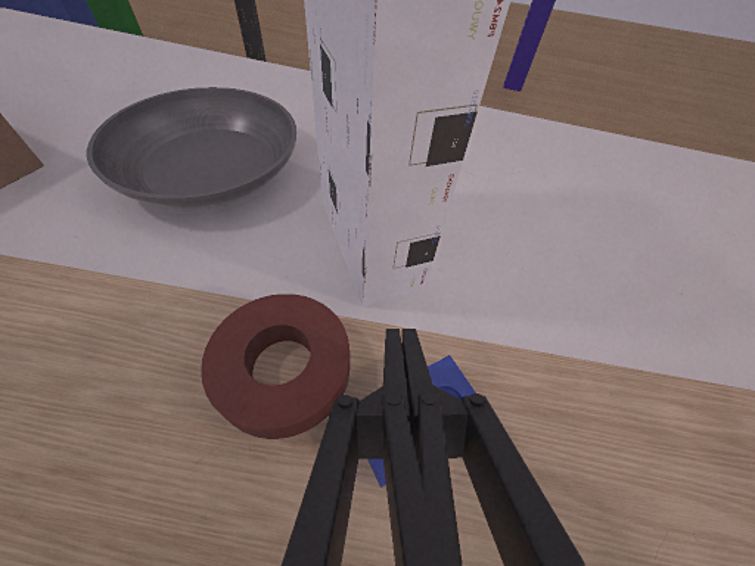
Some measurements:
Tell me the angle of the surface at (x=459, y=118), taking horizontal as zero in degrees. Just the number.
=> 90
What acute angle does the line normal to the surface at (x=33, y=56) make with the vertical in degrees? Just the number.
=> 0
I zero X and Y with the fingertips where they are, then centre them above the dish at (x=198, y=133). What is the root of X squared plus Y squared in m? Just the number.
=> 0.23
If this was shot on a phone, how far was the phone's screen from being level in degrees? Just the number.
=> 36
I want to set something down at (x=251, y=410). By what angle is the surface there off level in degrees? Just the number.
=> 0
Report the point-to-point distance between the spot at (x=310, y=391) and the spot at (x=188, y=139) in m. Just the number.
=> 0.26
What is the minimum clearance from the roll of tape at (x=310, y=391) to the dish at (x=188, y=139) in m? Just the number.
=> 0.08
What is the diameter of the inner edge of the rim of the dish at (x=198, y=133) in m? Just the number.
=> 0.14
